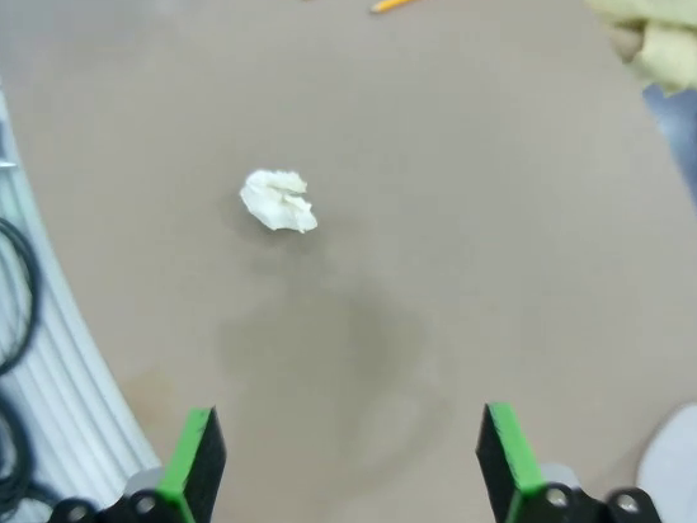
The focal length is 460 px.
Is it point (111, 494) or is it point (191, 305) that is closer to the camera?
point (191, 305)

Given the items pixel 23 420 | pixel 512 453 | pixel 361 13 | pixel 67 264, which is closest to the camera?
pixel 512 453

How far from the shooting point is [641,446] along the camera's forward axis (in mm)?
388

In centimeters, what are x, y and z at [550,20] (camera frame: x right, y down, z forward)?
(20.8, -25.4, 40.4)

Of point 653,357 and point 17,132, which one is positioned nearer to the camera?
point 17,132

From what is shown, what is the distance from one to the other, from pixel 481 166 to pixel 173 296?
0.287 m

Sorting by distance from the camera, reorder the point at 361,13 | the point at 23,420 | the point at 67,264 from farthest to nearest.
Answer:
the point at 23,420 > the point at 361,13 > the point at 67,264

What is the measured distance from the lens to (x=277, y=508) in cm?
36.2

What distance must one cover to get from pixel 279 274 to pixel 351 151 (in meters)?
0.119

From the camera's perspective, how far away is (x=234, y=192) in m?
0.374

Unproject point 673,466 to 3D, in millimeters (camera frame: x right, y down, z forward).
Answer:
(322, 198, 342)

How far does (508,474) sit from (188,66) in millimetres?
405

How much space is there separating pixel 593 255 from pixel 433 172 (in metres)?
0.172

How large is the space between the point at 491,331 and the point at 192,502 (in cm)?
32.8

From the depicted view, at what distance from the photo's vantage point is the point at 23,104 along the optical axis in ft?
1.197

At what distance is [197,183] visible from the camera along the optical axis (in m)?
0.372

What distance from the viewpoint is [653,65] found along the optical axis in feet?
1.699

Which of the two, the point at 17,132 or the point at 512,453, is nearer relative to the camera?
the point at 512,453

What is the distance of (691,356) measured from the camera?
1.300 feet

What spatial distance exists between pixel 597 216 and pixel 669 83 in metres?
0.341

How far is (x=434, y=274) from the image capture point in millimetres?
381

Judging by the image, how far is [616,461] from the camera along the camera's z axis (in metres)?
0.384

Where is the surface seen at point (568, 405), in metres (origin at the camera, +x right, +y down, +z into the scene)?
(0.206, 0.133, 0.383)
